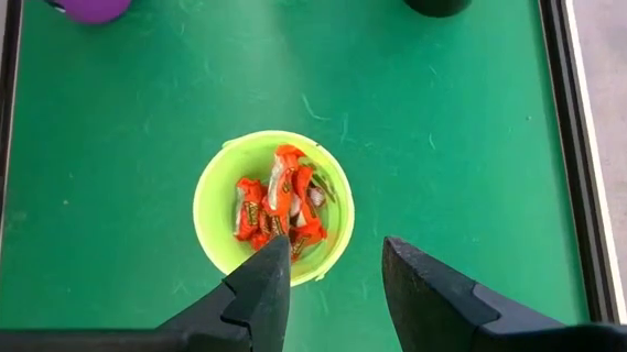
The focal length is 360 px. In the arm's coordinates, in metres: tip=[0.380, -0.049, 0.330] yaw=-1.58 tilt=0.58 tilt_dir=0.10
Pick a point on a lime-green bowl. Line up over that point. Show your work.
Lime-green bowl: pixel (242, 160)
Going straight down, the gripper lands at: (338, 272)
Error right in the image: about -0.098 m
Error up in the image: about 0.112 m
Image right, in the arm's axes = (cos(yaw), sin(yaw)) = (cos(-1.58), sin(-1.58)) = (-0.009, -1.000)
Image up, in the arm's axes = (-sin(yaw), cos(yaw)) = (1.000, -0.009)
Move = error right * image right + error up * image up = -0.098 * (-0.009, -1.000) + 0.112 * (1.000, -0.009) = (0.113, 0.097) m
New position = tip + move = (0.380, -0.049) + (0.113, 0.097) = (0.493, 0.048) m
Length of the move = sqrt(0.113^2 + 0.097^2) = 0.149 m
Lined up before moving (within 0.02 m)? 0.149 >= 0.02, so no
